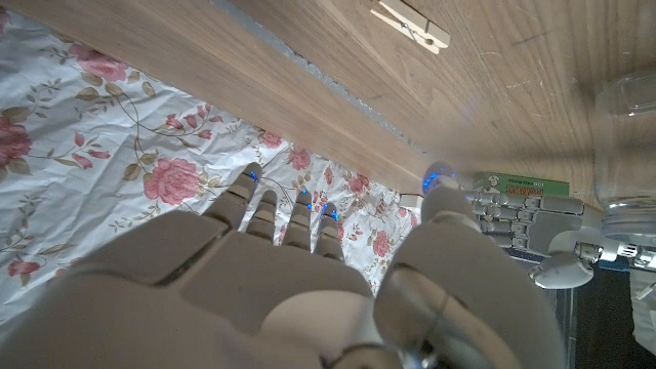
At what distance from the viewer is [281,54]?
0.264 meters

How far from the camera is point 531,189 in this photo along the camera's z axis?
45.6 centimetres

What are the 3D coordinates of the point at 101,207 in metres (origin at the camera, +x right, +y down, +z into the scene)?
(-0.358, 0.022, 0.353)

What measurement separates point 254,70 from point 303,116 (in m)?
0.119

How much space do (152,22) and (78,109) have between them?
0.203 m

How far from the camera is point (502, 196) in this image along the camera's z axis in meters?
0.391

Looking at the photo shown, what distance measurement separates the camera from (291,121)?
44.1 cm

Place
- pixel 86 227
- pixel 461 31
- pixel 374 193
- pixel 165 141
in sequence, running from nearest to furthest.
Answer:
pixel 461 31 < pixel 86 227 < pixel 165 141 < pixel 374 193

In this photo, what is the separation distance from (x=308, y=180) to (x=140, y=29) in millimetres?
389

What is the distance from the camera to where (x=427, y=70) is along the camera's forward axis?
241mm

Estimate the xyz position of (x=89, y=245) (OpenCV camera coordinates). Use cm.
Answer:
(-35.8, 7.3, 33.6)

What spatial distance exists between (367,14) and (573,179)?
50.3 centimetres

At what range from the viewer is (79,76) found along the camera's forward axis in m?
0.338

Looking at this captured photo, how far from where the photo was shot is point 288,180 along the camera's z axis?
55.4 cm

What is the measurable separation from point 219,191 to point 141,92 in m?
0.196

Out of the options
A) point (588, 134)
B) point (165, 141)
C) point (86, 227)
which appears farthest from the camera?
point (165, 141)

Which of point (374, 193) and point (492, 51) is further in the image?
point (374, 193)

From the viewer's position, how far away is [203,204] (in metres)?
0.443

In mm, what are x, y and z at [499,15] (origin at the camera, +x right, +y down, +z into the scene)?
(128, -125, 174)

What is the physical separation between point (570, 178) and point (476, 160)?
0.587 feet

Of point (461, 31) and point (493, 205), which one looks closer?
point (461, 31)

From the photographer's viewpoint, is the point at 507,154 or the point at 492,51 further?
the point at 507,154

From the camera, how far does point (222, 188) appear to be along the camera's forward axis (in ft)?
1.530
